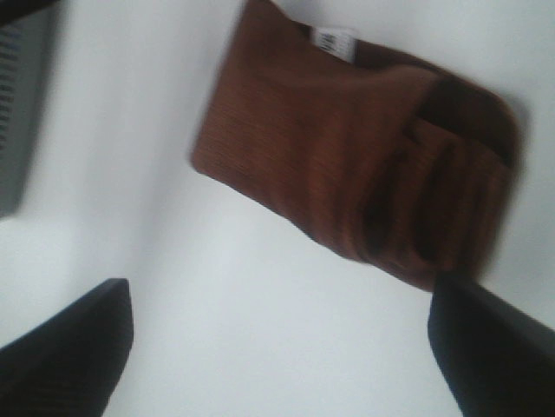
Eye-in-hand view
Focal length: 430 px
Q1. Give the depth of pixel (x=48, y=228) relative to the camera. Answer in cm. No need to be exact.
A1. 40cm.

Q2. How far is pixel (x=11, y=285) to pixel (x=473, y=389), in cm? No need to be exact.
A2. 45cm.

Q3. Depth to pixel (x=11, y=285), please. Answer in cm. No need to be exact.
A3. 42cm.

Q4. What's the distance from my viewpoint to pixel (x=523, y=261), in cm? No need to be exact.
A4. 22cm.

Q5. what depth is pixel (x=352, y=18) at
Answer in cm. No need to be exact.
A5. 26cm.

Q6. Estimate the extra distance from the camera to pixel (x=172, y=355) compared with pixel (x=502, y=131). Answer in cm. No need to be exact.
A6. 11cm.

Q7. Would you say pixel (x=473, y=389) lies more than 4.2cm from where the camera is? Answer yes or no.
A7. Yes.

